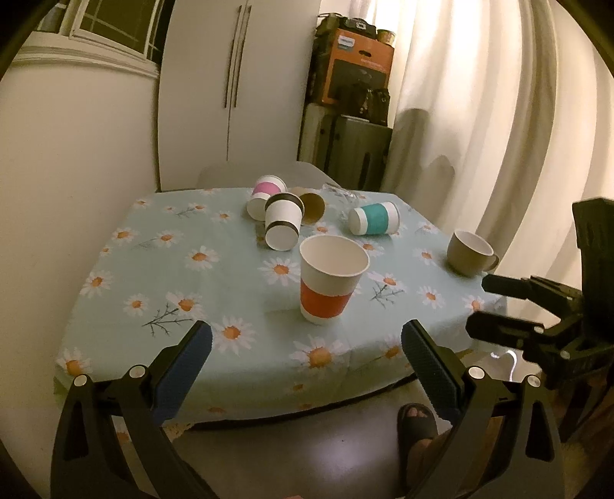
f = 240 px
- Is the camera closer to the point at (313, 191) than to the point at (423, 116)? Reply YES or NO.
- YES.
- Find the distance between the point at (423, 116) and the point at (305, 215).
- 99.4 cm.
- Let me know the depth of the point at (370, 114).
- 112.3 cm.
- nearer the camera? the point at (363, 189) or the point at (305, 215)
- The point at (305, 215).
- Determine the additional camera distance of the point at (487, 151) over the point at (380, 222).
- 25.3 cm.
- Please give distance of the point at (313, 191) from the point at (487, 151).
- 82.0 cm.
